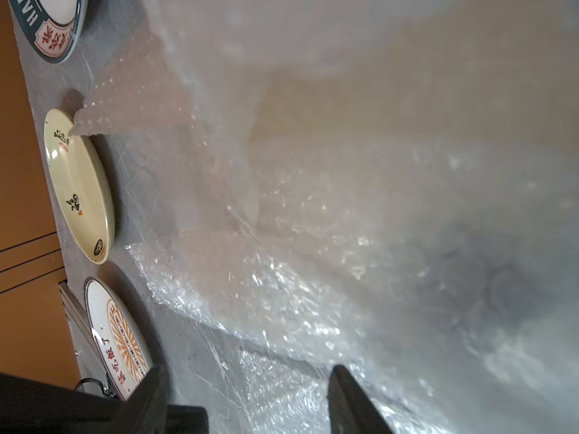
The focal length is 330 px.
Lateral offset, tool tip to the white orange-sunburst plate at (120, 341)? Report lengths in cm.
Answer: 16.5 cm to the left.
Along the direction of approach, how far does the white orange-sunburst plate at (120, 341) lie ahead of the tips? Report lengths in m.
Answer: ~0.239 m.
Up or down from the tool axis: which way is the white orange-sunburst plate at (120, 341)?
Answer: Down.
